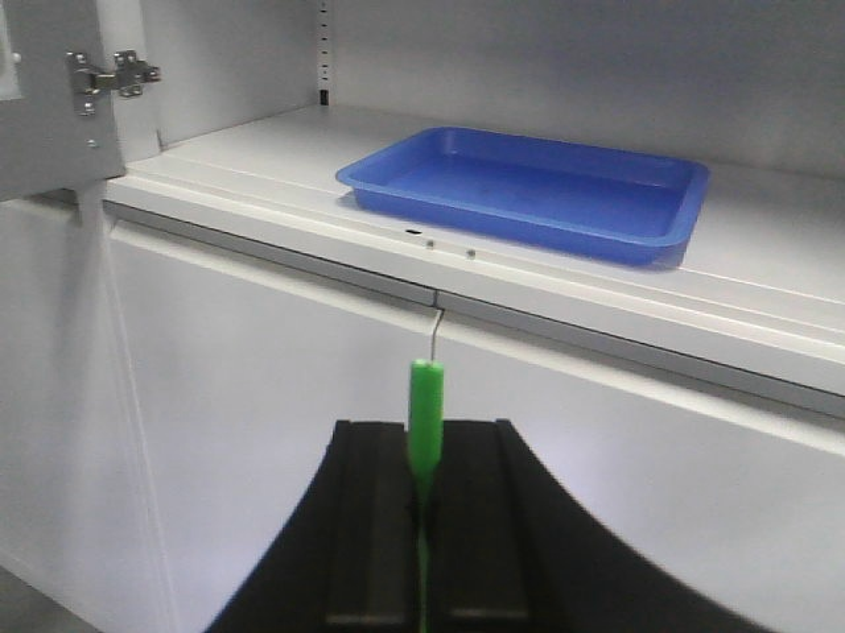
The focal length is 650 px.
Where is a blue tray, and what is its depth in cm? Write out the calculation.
Pixel: (617, 205)
Opposite edges: (361, 160), (695, 218)
Apparent size = √((695 - 361)² + (218 - 160)²) = 339 px
Real size ≈ 32.4 cm
Depth = focal length × real size / apparent size = 650 × 32.4 / 339 = 62.1 cm
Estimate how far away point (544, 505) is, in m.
0.09
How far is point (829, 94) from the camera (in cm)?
73.7
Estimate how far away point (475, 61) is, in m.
0.91
